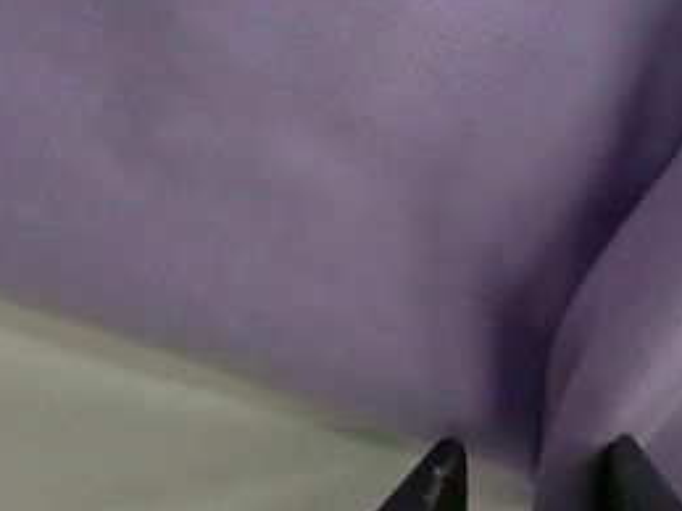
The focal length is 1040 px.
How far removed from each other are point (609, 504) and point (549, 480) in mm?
17

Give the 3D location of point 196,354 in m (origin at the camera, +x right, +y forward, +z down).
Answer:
(-0.019, 0.142, 0.013)

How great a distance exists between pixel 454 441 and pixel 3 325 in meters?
0.063

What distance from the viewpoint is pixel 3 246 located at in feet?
0.424

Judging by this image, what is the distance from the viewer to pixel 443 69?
139mm

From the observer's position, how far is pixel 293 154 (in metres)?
0.137

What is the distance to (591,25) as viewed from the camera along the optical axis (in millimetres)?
144

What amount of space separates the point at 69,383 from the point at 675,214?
0.084 m

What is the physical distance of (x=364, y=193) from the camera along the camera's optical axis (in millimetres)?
142

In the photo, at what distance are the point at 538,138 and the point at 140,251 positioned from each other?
0.185ft

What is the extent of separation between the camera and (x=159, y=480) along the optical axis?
0.146 meters

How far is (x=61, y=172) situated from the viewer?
0.128m

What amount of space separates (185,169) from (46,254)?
0.019 m

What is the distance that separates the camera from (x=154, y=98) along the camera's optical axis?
0.128 metres

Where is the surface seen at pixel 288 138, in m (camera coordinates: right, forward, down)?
(-0.006, 0.136, -0.015)

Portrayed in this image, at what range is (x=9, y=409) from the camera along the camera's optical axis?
137 mm

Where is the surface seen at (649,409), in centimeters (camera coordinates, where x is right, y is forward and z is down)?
(4.5, 14.5, 2.2)

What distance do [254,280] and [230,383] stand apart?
0.050 ft
